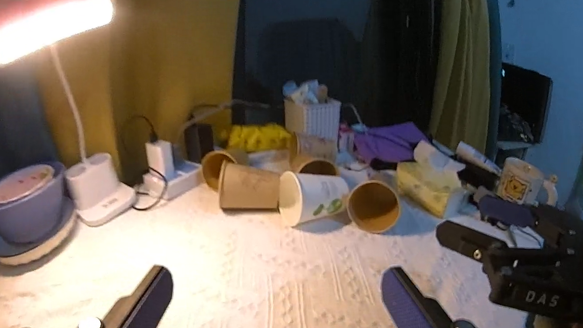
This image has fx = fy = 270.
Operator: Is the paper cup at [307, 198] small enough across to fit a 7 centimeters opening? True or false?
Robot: true
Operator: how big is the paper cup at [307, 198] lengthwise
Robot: ~9.0 centimeters
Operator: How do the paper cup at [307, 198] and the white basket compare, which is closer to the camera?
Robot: the paper cup
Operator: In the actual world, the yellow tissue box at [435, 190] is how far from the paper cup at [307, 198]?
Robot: ~21.6 centimeters
